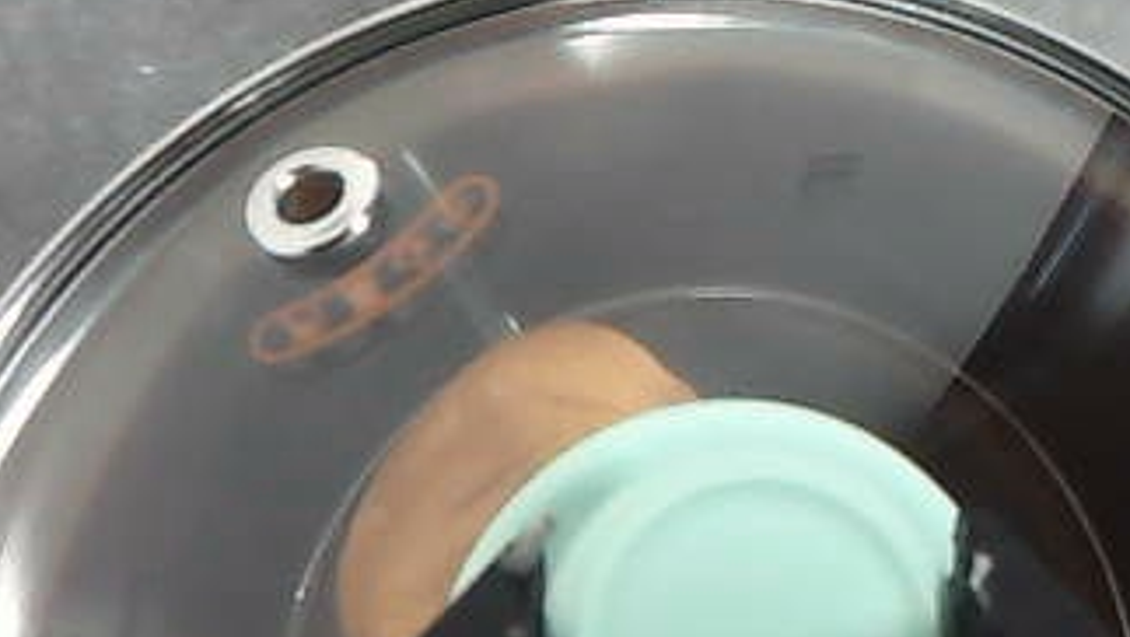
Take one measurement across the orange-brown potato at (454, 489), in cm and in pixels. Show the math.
Actual span: about 3.8 cm
Edges: (337, 591), (630, 337)
Span in pixels = sqrt((630 - 337)^2 + (591 - 337)^2) = 388 px
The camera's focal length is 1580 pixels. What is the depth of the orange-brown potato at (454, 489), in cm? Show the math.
Depth = focal length * actual span / span in pixels = 1580 * 3.8 / 388 = 15.5 cm
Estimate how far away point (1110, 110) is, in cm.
16.7
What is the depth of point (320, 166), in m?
0.157
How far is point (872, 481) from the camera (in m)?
0.112
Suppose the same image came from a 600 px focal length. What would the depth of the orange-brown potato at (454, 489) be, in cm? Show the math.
Depth = focal length * actual span / span in pixels = 600 * 3.8 / 388 = 5.9 cm
